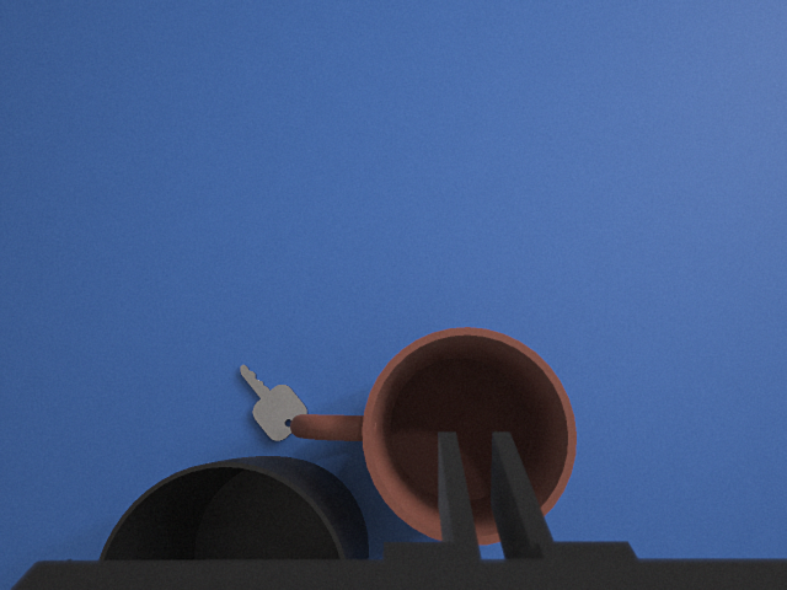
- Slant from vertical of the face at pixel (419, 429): 90°
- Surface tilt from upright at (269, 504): 90°
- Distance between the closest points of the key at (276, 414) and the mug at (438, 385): 26 mm
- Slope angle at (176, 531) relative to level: 86°
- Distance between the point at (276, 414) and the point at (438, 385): 87 mm
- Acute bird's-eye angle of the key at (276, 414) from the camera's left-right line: 49°
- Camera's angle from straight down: 12°
